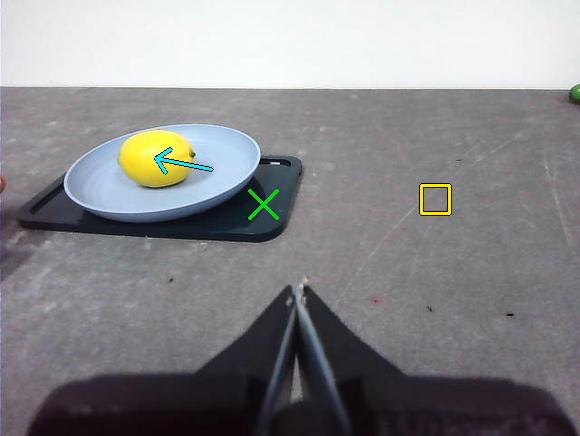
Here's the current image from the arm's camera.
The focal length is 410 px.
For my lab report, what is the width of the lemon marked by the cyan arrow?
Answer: Somewhere near 7.2 centimetres.
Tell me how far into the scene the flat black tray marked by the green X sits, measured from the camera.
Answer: Maybe 40.4 centimetres.
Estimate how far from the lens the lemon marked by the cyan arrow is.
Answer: Its depth is about 39.8 centimetres.
